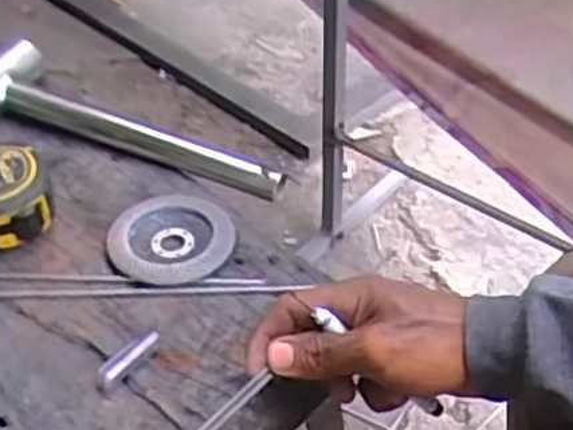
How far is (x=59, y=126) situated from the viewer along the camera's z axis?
65.2 centimetres

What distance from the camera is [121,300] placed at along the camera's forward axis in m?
0.54

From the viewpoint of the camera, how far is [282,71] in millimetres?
1390

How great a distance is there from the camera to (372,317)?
0.43m

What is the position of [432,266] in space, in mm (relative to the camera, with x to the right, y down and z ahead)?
(199, 70, 1098)

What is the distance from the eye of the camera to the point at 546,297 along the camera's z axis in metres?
0.40

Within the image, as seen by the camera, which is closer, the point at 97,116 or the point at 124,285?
the point at 124,285

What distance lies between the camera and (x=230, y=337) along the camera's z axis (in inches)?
20.41

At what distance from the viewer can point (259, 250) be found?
568mm

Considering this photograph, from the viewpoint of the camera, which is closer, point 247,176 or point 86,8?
point 247,176

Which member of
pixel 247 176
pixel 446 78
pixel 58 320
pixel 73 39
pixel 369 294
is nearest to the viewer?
pixel 369 294

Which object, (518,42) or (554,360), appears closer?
(554,360)

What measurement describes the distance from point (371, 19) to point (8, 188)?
717 millimetres

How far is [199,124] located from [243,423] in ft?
2.83

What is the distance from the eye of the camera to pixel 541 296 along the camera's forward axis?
0.40 metres

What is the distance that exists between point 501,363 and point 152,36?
1145 millimetres

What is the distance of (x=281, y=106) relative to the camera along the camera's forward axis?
129.1 centimetres

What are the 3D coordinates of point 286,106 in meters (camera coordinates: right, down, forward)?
(0.002, -0.169, 1.302)

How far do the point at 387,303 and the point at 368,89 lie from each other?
0.96 meters

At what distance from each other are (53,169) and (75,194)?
3.4 cm

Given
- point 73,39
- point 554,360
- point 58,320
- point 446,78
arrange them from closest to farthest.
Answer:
point 554,360, point 58,320, point 446,78, point 73,39

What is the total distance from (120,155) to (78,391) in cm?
20.8

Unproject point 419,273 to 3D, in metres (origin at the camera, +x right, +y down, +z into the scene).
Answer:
(0.182, 0.080, 1.104)
